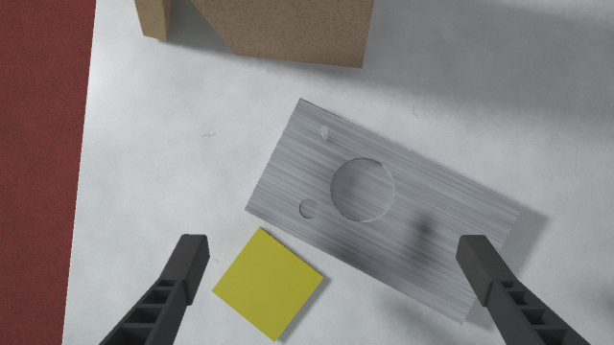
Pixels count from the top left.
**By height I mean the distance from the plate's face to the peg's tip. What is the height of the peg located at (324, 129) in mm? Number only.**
24

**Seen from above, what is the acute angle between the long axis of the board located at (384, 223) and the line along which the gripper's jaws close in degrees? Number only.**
27

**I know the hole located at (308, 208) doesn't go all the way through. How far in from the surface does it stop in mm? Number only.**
6

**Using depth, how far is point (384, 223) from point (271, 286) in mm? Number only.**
74

